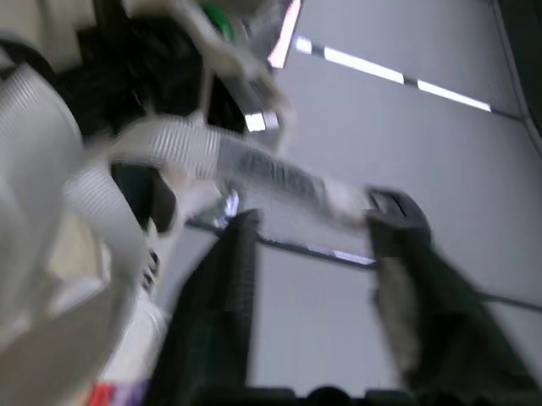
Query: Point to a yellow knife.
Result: I'd need a view that shows the yellow knife, and this one doesn't.
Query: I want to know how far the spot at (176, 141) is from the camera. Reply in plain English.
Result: The depth is 10.0cm.
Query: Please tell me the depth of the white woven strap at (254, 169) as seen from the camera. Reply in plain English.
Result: 10.1cm from the camera.
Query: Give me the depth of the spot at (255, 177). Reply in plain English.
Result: Depth: 10.0cm.
